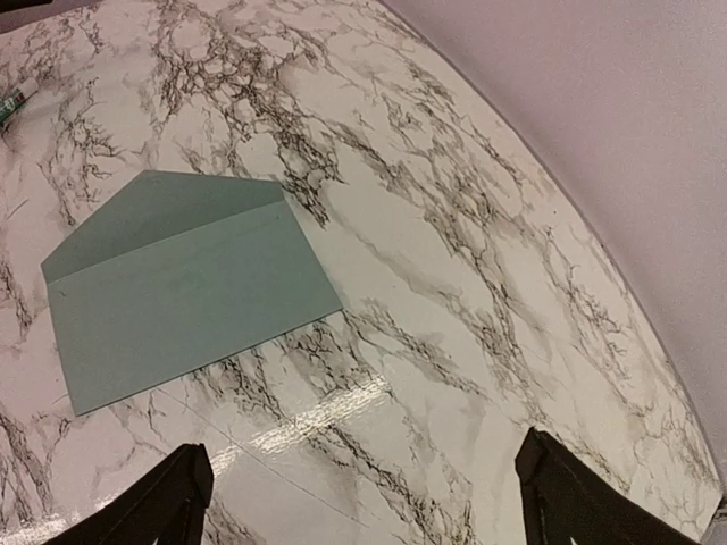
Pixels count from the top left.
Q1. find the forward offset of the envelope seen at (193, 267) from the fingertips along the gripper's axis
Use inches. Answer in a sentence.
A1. In the gripper's forward direction, the gap from the tips to the envelope seen at (193, 267) measures 7.9 inches.

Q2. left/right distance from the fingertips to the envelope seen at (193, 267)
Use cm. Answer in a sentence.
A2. The left/right gap between the gripper fingers and the envelope seen at (193, 267) measures 12.5 centimetres to the left.

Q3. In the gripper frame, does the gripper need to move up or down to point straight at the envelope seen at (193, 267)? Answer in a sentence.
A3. In the gripper's own frame, the vertical direction toward the envelope seen at (193, 267) is down.

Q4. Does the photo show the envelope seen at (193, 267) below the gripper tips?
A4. No.

